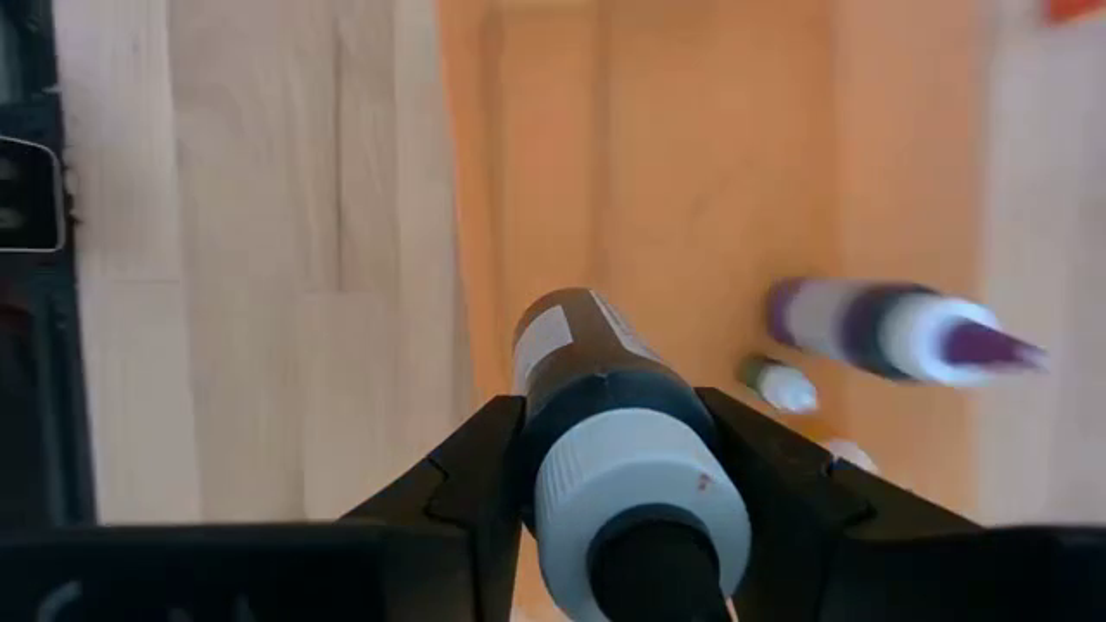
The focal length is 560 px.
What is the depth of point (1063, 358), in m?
0.282
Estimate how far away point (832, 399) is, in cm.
27.3
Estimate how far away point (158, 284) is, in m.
0.242
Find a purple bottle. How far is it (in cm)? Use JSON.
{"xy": [890, 329], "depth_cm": 18.3}
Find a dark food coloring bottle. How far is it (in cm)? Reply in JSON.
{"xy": [584, 367], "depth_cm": 9.1}
